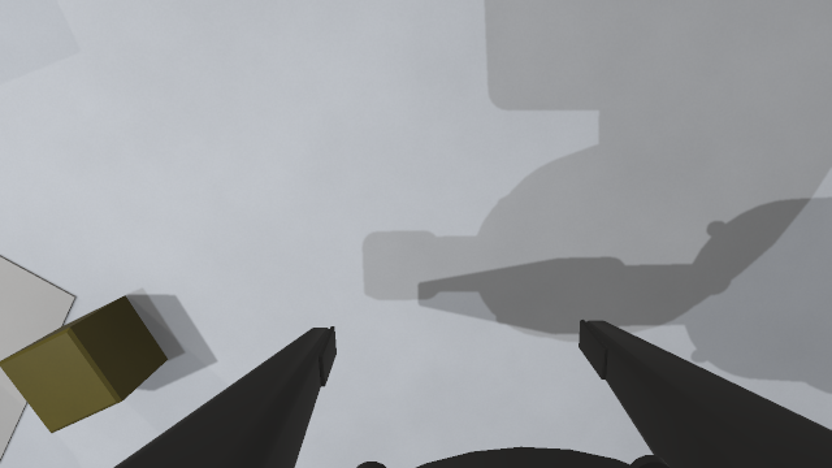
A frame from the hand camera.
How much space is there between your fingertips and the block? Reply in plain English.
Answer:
About 4.9 in from the block.
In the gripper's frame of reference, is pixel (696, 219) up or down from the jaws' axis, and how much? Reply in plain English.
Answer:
1.1 in up.
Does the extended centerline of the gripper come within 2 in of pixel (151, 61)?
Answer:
No
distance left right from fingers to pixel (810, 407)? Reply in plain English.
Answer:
Approximately 5.7 in to the right.
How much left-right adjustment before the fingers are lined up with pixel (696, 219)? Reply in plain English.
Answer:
3.5 in to the right, more or less.
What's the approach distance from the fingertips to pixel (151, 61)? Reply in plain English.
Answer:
1.6 in ahead.
